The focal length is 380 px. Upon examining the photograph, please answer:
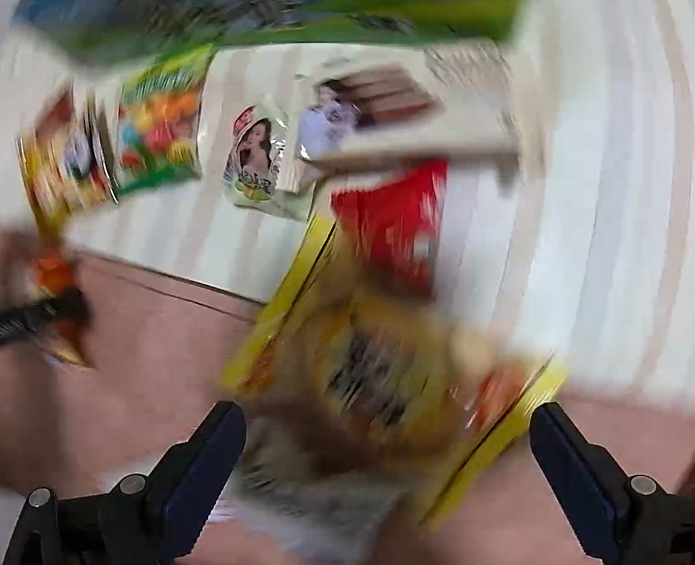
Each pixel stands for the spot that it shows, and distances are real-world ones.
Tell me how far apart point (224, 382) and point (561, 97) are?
211 millimetres

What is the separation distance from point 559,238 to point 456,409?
0.086 meters

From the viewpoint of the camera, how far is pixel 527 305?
0.467 ft

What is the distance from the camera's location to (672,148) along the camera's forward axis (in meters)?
0.122

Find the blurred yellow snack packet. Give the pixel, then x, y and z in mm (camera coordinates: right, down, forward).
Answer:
[389, 375], at (18, 39, 154)

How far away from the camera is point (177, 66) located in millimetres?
189

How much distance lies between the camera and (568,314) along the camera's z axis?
0.454 feet

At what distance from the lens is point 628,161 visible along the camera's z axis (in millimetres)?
130

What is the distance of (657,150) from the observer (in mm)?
125

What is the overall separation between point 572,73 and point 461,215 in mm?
97

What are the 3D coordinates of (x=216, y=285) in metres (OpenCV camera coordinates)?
(-0.064, 0.001, 0.175)

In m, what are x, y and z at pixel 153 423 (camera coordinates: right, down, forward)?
(-0.114, 0.079, 0.186)

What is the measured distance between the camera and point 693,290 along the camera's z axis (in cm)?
12.0

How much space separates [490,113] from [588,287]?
8.8 cm

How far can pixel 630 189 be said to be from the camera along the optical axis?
131mm
